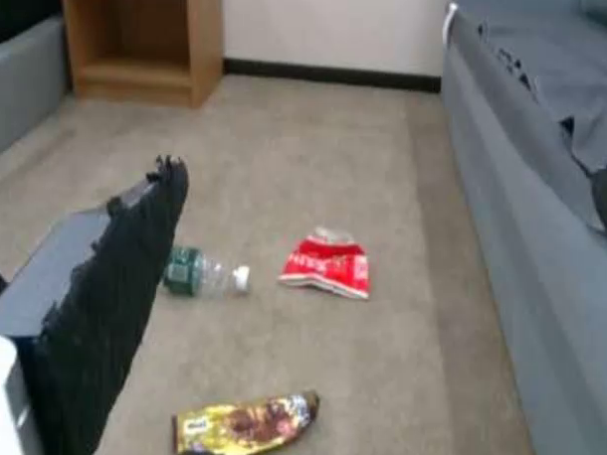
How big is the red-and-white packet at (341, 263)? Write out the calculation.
Real size ≈ 15.3 cm
Opposite edges: (292, 253), (369, 269)
Size in pixels = sqrt((369 - 292)^2 + (269 - 253)^2) = 79 px
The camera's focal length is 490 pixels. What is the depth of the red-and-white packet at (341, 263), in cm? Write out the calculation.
Distance from the camera = focal length * real size / size in pixels = 490 * 15.3 / 79 = 94.9 cm
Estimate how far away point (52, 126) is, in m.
1.37
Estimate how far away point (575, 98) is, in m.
0.75
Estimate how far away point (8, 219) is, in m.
1.01
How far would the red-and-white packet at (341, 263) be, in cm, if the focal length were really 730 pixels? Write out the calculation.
Distance from the camera = focal length * real size / size in pixels = 730 * 15.3 / 79 = 141.4 cm
